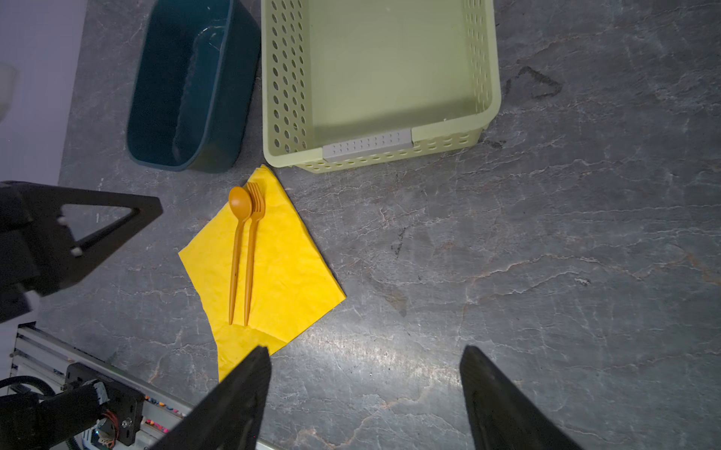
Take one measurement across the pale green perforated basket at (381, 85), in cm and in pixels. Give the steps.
Real size ≈ 21.5 cm
Edges: (263, 86), (499, 86)
Apparent size = 499 - 263 = 236 px
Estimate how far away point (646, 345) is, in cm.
20.5
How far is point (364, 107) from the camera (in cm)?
30.3
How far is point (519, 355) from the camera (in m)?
0.233
